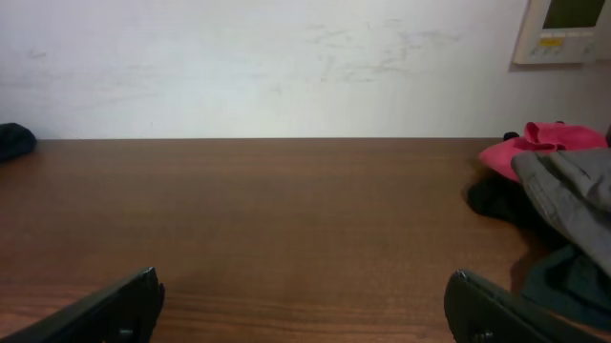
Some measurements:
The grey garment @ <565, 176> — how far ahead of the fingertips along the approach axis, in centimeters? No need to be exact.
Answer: 24cm
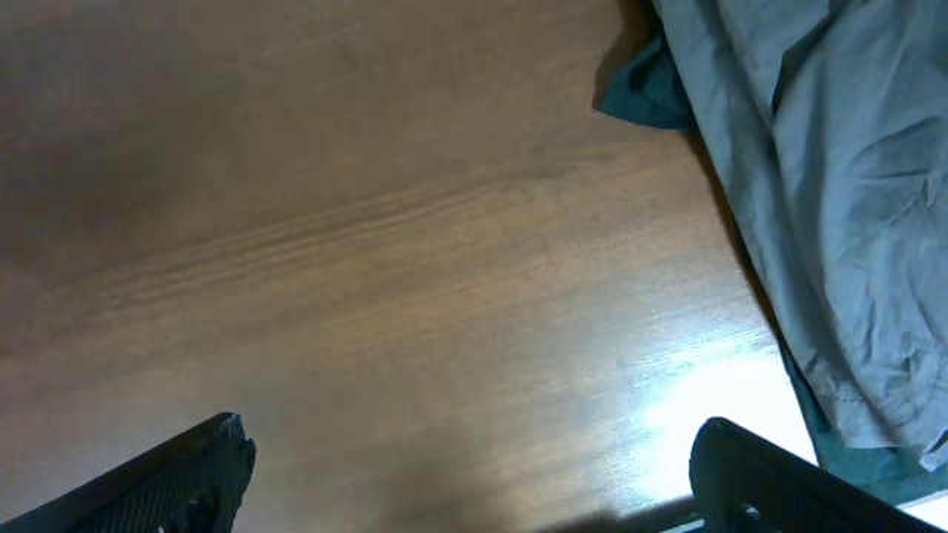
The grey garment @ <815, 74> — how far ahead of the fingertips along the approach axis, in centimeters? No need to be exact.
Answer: 30cm
